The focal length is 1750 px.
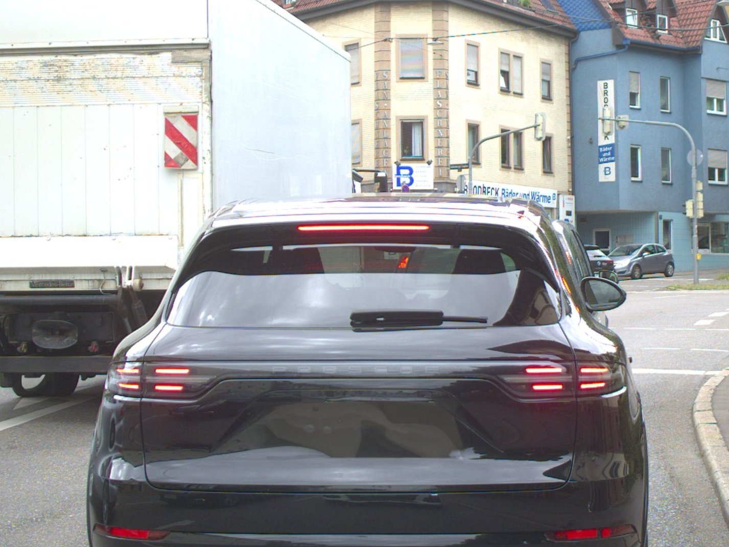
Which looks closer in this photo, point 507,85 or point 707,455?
point 707,455

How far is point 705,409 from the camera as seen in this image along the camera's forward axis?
14.1m

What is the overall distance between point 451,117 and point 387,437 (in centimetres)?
6386

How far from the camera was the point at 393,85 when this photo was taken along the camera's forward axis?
227 ft

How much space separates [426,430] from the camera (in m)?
5.52

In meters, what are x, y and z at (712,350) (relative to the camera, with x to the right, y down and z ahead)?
(4.36, 0.95, 21.79)

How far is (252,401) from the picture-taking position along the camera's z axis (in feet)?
18.6

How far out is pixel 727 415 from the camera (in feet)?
43.4

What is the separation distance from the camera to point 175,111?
13.2 m

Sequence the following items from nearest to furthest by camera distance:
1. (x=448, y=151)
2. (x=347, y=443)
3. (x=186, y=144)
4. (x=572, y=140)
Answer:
(x=347, y=443), (x=186, y=144), (x=448, y=151), (x=572, y=140)

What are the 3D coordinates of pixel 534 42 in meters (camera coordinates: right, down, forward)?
(7.26, -9.78, 74.38)

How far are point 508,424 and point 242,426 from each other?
89cm

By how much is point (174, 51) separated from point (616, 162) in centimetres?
6583

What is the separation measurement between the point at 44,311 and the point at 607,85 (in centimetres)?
6600

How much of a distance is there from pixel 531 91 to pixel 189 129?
203 feet

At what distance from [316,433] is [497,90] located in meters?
66.7

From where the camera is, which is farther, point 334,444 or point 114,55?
point 114,55

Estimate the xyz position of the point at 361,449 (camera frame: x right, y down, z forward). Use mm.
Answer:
(-10, 553, 5524)

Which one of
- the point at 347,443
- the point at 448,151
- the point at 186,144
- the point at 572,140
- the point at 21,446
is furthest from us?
the point at 572,140

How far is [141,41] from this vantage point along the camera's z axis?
43.6 ft

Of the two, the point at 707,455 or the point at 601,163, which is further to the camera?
the point at 601,163

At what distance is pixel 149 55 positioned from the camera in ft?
43.6

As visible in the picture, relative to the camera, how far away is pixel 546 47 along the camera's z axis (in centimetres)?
7528
